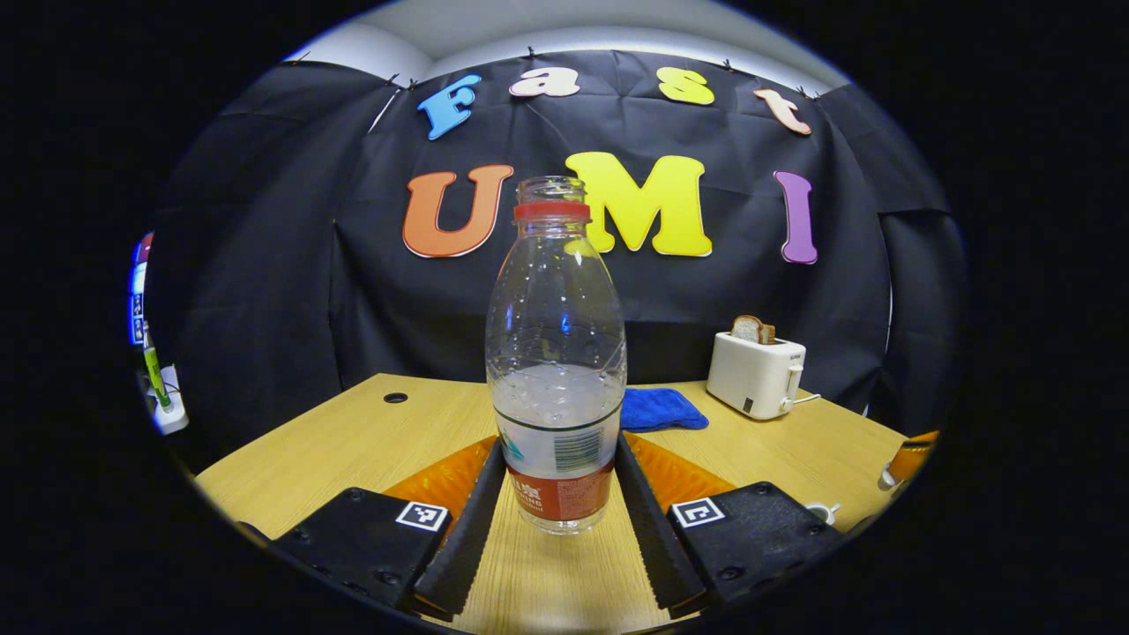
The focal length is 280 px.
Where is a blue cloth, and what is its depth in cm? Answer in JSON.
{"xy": [656, 407], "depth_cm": 44.6}
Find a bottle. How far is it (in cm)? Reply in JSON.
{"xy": [554, 316], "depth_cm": 9.6}
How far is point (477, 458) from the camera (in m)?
0.12
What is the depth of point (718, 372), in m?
0.50
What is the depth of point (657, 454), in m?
0.12
